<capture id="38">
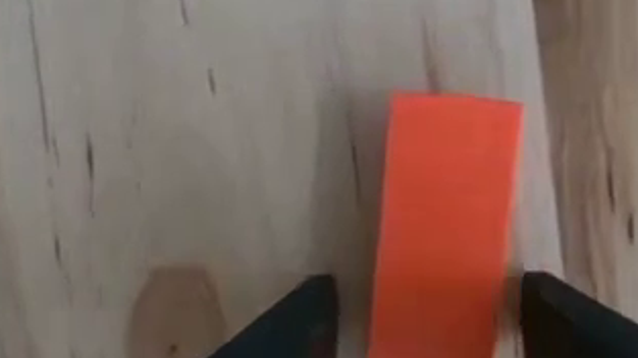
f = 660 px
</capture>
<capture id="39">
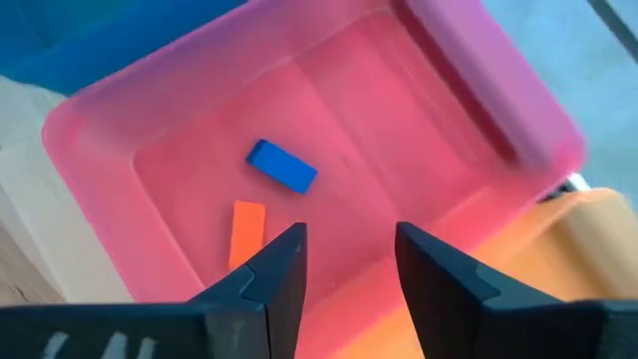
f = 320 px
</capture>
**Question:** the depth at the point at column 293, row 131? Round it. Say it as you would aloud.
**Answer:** Twenty-five centimetres.

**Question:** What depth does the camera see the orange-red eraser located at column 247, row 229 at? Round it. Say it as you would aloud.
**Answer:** Twenty-two centimetres.

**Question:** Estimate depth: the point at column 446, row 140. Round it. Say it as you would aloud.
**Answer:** Twenty-five centimetres.

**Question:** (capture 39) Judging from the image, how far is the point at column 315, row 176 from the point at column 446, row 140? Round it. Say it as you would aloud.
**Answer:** Eleven centimetres.

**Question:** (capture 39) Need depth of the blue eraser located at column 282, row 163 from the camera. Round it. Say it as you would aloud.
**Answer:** Twenty-three centimetres.

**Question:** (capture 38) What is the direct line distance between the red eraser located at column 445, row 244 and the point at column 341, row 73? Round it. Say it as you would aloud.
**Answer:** Three centimetres.

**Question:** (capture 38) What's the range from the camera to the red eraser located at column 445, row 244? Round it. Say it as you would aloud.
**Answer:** Nine centimetres.

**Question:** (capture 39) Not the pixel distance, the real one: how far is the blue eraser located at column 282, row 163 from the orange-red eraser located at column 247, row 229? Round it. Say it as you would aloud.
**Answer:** Five centimetres.

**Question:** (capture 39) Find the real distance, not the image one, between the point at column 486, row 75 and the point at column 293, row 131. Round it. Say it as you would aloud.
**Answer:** Fourteen centimetres.

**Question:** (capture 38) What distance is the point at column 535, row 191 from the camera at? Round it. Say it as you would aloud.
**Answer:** Ten centimetres.

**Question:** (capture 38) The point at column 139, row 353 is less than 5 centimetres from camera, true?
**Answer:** No.

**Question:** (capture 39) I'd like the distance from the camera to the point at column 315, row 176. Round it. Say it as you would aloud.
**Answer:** Twenty-four centimetres.

